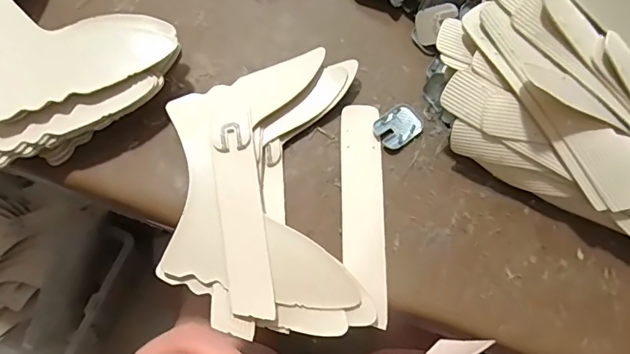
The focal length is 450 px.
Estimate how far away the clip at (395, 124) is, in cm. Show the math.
Edge pixels: (381, 143), (418, 115)
True size: about 3.8 cm
Size in the image = sqrt((418 - 381)^2 + (143 - 115)^2) = 46 px
Distance = focal length * true size / size in the image = 450 * 3.8 / 46 = 37.2 cm
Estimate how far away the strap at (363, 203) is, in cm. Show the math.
Edge pixels: (366, 105), (374, 326)
True size: about 17.2 cm
Size in the image = sqrt((374 - 366)^2 + (326 - 105)^2) = 221 px
Distance = focal length * true size / size in the image = 450 * 17.2 / 221 = 35.0 cm
